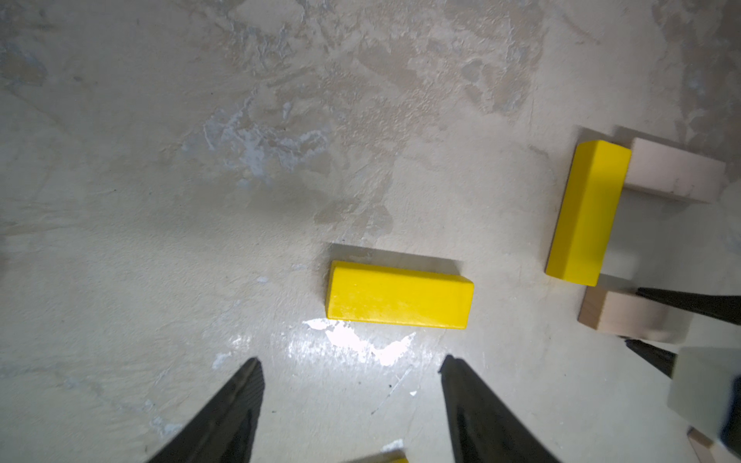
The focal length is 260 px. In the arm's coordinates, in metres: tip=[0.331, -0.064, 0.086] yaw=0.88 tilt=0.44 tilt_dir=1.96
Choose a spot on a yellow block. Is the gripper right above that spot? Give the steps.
Yellow block: at (371, 293)
Where the gripper would land: (340, 309)
Offset right in the image ≈ 0.019 m
Offset up in the image ≈ 0.009 m
Image right, in the arm's axes = (cos(yaw), sin(yaw)) = (cos(0.88), sin(0.88)) = (0.637, 0.771)
Image up, in the arm's axes = (-sin(yaw), cos(yaw)) = (-0.771, 0.637)
Move = offset right · image right + offset up · image up = 0.019 · (0.637, 0.771) + 0.009 · (-0.771, 0.637) = (0.005, 0.020) m
New position = tip + move = (0.331, -0.064) + (0.005, 0.020) = (0.336, -0.044) m
Distance to move = √(0.005² + 0.020²) = 0.021 m
Lined up (within 0.02 m)? 0.021 ≥ 0.02, so no
